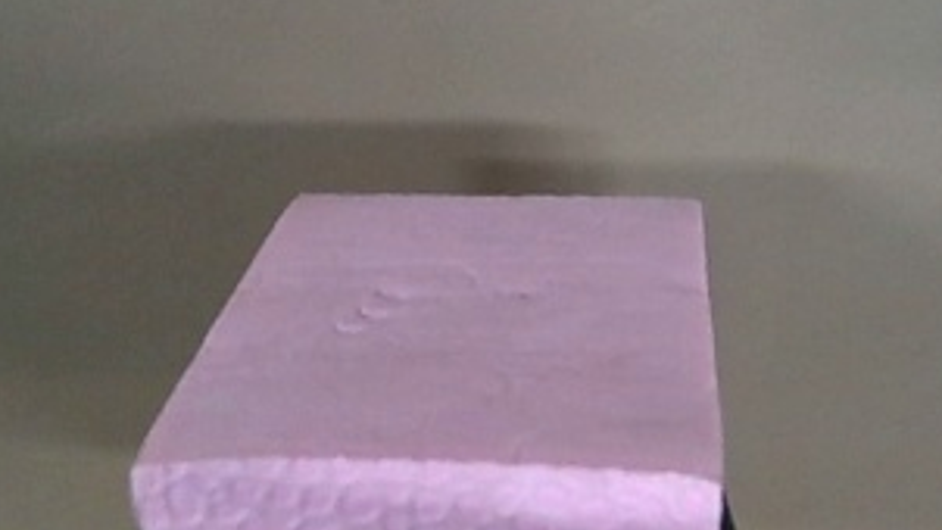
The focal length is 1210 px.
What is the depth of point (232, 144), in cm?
21.7
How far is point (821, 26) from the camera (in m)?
0.209
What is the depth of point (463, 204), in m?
0.176
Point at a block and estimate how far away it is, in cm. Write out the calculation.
Pixel: (428, 475)
Endpoints: (138, 514), (722, 514)
Size in the image = 722 - 138 = 584 px
True size ≈ 5.8 cm
Depth = focal length · true size / size in the image = 1210 · 5.8 / 584 = 12.0 cm
